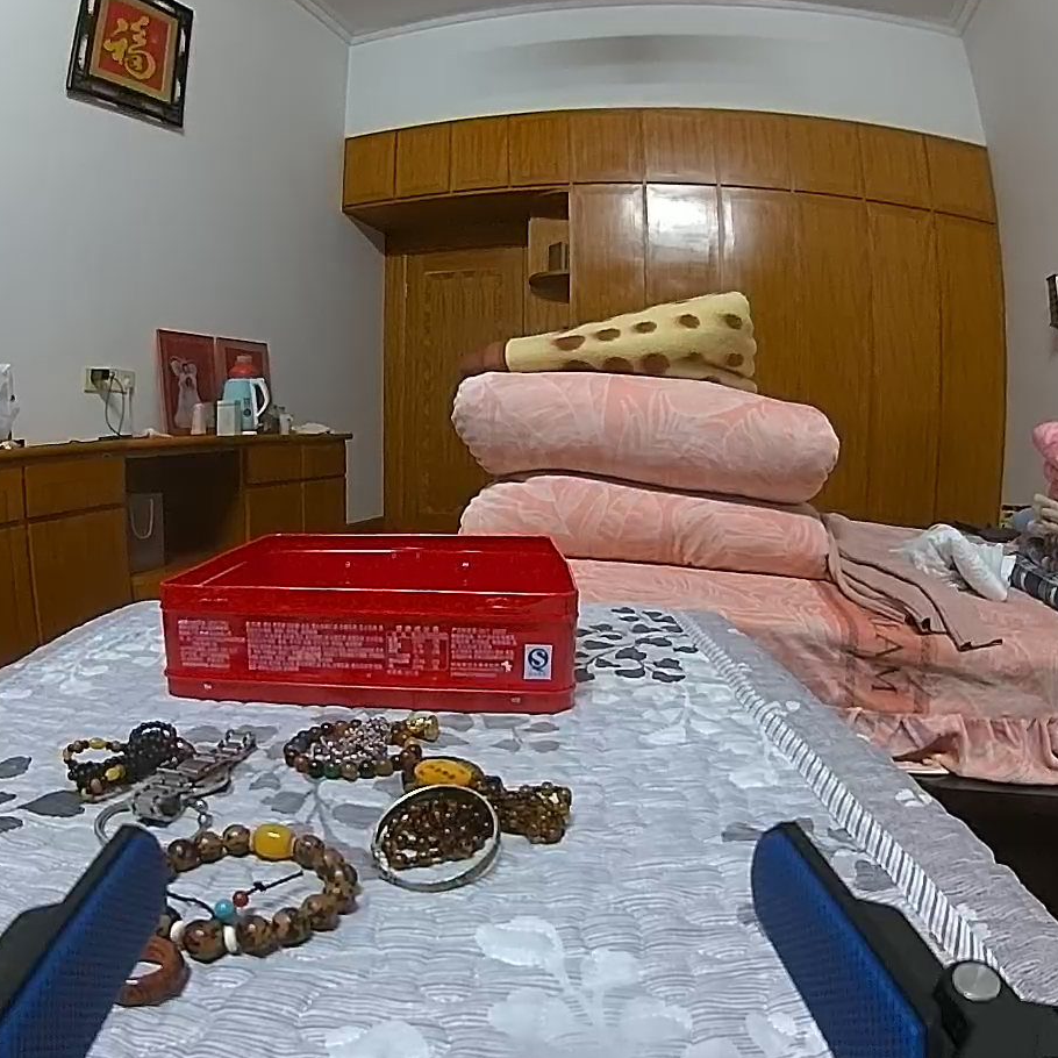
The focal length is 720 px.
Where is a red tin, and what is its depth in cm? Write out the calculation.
Pixel: (373, 642)
Opposite edges: (161, 615), (574, 625)
Apparent span = sqrt((574 - 161)^2 + (625 - 615)^2) = 413 px
Actual span ≈ 23.7 cm
Depth = focal length * actual span / apparent span = 720 * 23.7 / 413 = 41.3 cm
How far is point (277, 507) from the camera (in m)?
2.67
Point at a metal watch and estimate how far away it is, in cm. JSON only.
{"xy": [193, 772], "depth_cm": 29.3}
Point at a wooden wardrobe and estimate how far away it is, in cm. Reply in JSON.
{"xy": [814, 311], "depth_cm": 291.6}
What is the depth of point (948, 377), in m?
2.75
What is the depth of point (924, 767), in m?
0.81
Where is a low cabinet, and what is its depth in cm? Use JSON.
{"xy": [50, 536], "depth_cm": 166.2}
